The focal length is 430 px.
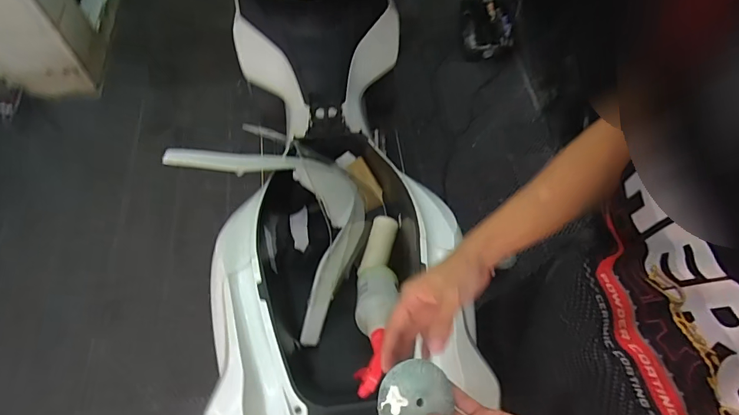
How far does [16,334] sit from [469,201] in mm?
1670

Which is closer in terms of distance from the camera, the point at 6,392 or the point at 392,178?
the point at 392,178

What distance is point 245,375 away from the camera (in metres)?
0.63

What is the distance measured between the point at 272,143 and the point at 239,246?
12.83 inches

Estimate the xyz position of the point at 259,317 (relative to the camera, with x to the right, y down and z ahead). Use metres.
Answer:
(-0.174, 0.173, 0.674)

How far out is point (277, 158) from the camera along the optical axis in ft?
3.29

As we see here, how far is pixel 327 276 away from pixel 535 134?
50.57 inches

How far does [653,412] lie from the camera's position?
0.33 metres

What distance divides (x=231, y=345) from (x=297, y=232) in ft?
1.63

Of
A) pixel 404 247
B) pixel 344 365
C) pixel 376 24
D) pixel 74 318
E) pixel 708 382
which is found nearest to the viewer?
pixel 708 382

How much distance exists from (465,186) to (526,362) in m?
1.17

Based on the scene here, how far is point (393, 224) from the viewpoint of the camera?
0.98m

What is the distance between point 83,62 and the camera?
6.210 feet

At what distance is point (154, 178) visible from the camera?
160.3 cm

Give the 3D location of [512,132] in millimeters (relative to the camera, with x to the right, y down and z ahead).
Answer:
(591, -311, 1773)

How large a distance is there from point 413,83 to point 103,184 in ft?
4.22

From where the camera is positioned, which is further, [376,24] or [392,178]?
[376,24]

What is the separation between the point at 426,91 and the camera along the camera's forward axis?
6.270 ft

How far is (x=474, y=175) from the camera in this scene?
173.3cm

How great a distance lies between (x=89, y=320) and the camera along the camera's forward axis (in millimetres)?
1532

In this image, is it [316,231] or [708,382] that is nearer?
[708,382]

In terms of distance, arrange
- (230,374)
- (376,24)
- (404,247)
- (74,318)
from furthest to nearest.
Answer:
1. (74,318)
2. (376,24)
3. (404,247)
4. (230,374)

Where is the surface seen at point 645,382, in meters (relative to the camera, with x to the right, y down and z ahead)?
(0.216, 0.137, 0.337)
